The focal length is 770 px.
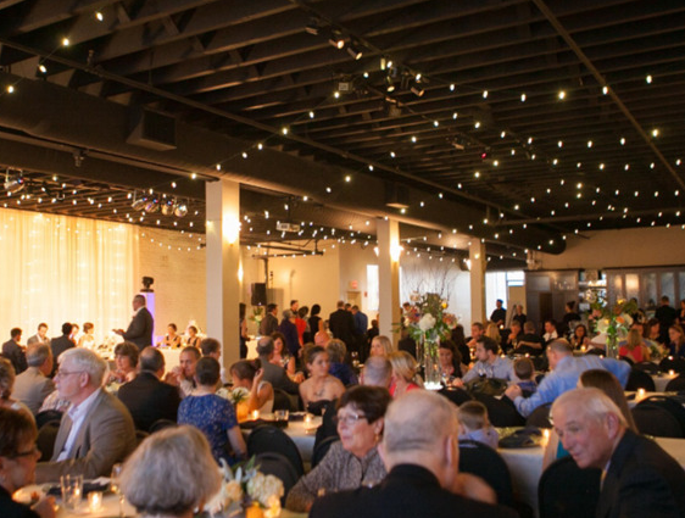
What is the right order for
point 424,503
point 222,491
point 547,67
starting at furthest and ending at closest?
point 547,67 > point 222,491 > point 424,503

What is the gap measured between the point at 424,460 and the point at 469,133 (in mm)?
9522

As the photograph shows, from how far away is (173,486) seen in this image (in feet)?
7.04

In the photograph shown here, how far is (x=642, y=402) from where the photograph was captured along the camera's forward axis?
5.60m

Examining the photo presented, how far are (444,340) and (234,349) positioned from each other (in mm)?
3781

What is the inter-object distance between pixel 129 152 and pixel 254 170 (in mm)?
2453

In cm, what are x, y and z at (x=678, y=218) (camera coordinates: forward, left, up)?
(2316, -987, 120)

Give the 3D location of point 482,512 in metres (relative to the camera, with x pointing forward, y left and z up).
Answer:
(1.94, -0.34, -0.62)

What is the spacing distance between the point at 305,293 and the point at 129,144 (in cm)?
1855

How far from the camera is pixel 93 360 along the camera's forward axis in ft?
14.7

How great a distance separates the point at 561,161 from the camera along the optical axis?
43.6 ft

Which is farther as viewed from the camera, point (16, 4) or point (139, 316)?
point (139, 316)

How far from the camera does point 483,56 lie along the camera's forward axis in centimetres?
773

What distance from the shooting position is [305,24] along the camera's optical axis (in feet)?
21.8

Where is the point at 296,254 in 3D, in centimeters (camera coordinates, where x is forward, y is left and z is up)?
(2651, 159, 17)

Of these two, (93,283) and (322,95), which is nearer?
(322,95)

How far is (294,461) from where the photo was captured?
429 centimetres

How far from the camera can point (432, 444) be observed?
2.14 m

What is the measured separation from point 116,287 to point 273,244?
627 centimetres

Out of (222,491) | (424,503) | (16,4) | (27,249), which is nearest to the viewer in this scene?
(424,503)

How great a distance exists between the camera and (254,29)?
6.92 meters

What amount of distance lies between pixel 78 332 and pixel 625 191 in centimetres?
1301
